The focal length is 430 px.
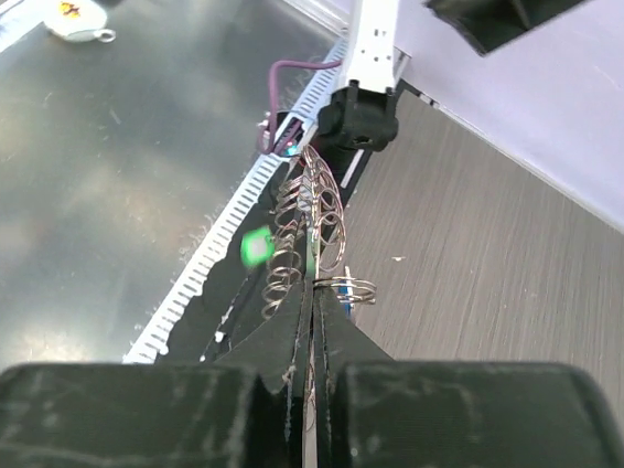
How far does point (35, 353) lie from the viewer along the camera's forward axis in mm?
426

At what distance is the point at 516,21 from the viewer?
193 mm

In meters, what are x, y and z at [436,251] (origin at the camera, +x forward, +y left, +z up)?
(0.642, -0.186, -0.026)

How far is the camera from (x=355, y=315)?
558 mm

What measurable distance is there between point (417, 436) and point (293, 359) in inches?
2.16

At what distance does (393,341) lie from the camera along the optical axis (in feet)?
1.834

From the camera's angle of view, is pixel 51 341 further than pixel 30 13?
No

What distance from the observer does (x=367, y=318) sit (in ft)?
1.841

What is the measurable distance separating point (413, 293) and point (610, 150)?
19.76 inches

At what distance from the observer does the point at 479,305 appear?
2.058 ft

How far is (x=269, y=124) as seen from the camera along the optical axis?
0.627 metres

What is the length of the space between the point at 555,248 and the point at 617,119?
0.248 metres

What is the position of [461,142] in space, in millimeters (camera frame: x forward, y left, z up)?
(757, -263, 160)

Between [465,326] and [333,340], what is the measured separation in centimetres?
56.6

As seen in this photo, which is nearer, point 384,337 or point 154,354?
point 154,354

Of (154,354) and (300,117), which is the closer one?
(154,354)

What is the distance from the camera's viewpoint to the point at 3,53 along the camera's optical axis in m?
0.541

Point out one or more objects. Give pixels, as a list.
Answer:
- green tag (256, 246)
